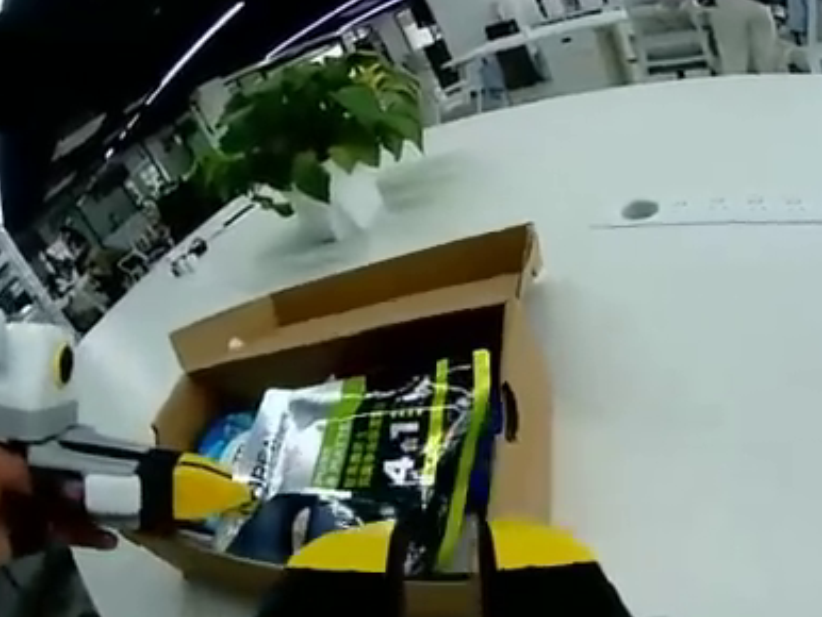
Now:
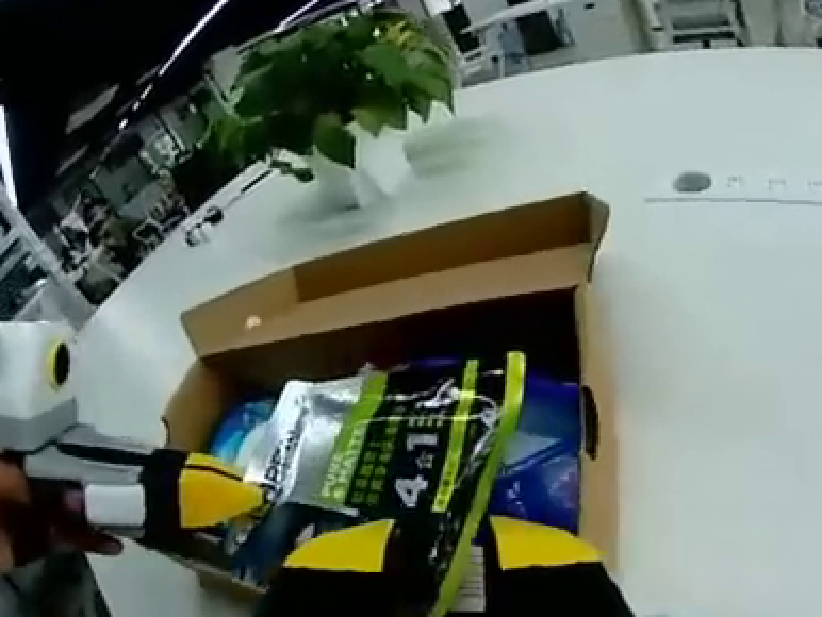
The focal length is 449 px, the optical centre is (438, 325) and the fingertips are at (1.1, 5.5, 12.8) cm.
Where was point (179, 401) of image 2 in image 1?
[167, 412]
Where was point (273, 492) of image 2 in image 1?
[261, 489]
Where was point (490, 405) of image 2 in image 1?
[463, 394]
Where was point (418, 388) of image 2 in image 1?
[395, 385]
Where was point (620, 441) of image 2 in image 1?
[556, 444]
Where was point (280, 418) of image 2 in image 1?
[264, 421]
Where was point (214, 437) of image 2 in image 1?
[198, 445]
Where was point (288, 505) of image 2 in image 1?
[279, 497]
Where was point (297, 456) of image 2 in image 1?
[281, 456]
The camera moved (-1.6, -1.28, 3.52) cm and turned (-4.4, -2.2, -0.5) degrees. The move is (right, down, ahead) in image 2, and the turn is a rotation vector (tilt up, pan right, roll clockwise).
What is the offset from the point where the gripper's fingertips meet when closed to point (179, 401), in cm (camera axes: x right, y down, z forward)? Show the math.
Same point in image 1: (167, 412)
Lens distortion: too large to triangulate
Estimated depth ≈ 29.1 cm
Right of the camera ≈ -19.2 cm
Down from the camera ≈ 5.6 cm
Offset = (right, down, depth) - fingertips = (-19.2, 5.6, 29.1) - (1.1, 5.5, 12.8) = (-20.3, 0.1, 16.3) cm
Between the fingers? no
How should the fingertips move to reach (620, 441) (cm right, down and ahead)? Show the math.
Same point in image 1: (556, 444)
Lens distortion: too large to triangulate
Estimated depth ≈ 22.7 cm
Right of the camera ≈ 10.0 cm
Down from the camera ≈ 6.4 cm
Offset = (right, down, depth) - fingertips = (10.0, 6.4, 22.7) - (1.1, 5.5, 12.8) = (8.9, 0.9, 9.9) cm
Between the fingers? no
